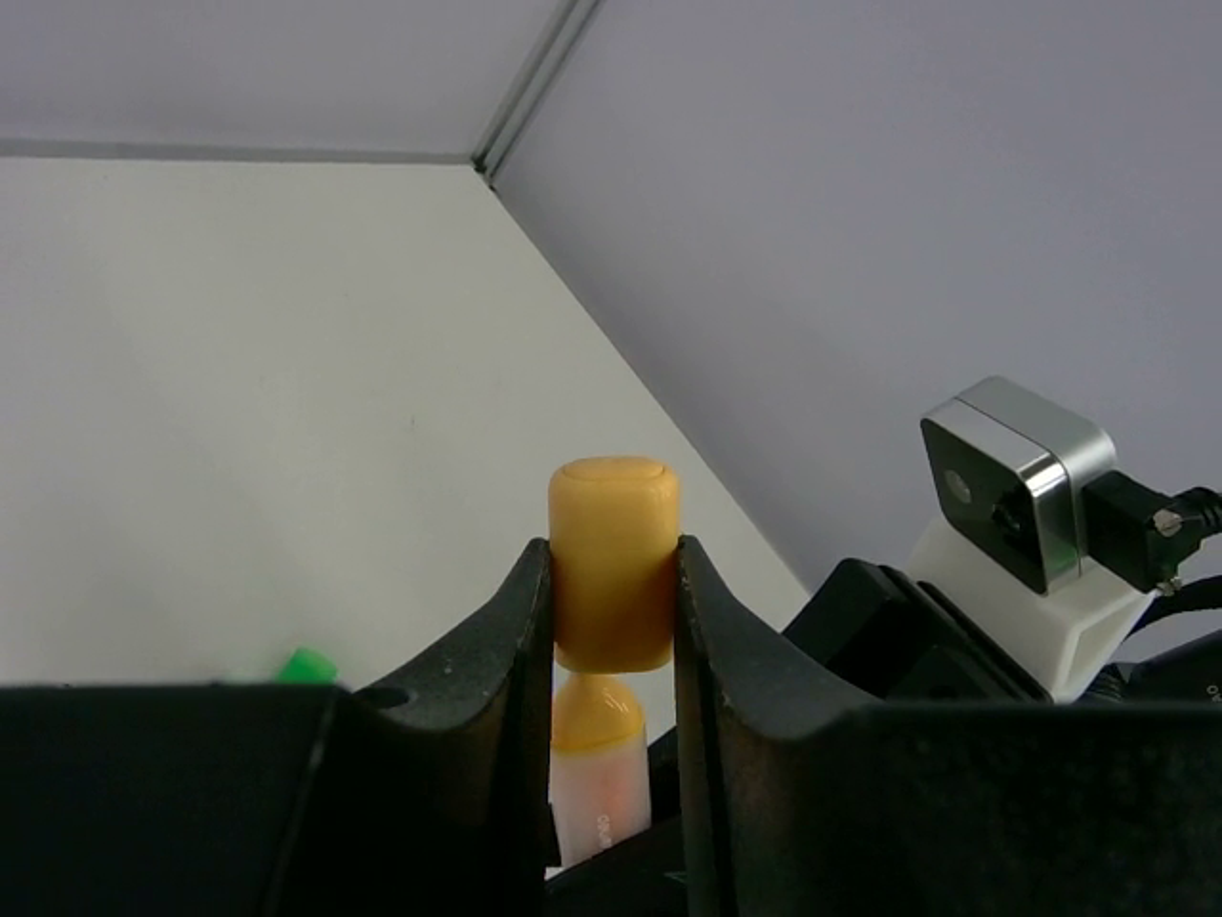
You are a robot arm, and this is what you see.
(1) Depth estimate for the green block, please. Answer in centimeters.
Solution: About 41.9 centimetres.
